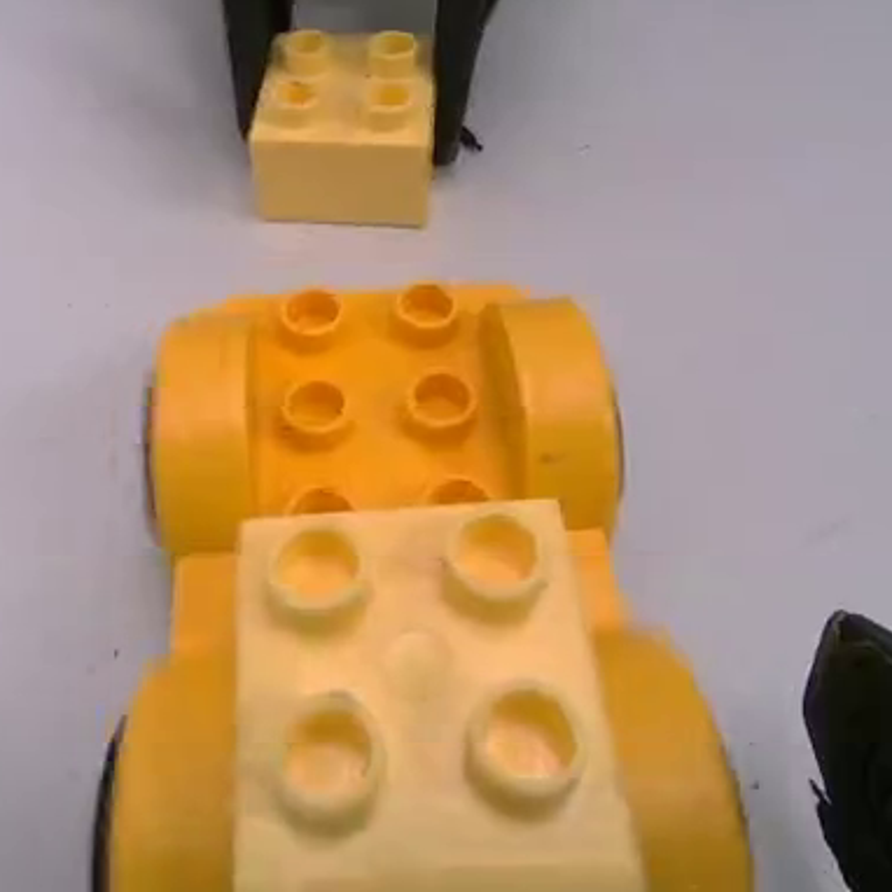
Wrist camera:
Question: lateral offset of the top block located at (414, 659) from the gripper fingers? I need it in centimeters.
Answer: right: 0.5 cm

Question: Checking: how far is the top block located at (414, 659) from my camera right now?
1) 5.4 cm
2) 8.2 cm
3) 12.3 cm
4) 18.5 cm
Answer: 2

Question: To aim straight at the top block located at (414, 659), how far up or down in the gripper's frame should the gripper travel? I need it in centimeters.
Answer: up: 1.1 cm

